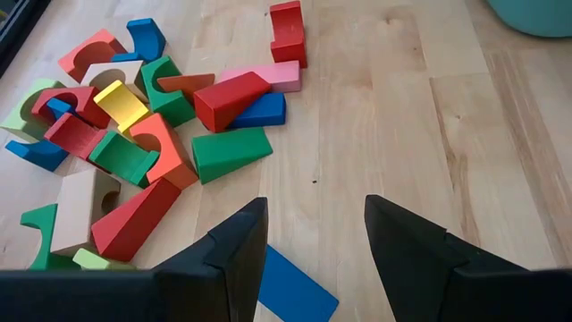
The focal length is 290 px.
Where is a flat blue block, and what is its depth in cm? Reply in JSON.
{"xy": [293, 288], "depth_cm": 17.9}
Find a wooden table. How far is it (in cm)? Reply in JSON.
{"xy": [447, 134], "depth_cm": 22.0}
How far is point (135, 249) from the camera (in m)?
0.22
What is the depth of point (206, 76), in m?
0.27
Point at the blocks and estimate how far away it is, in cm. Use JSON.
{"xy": [153, 119], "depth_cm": 23.8}
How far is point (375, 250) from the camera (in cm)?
9.4
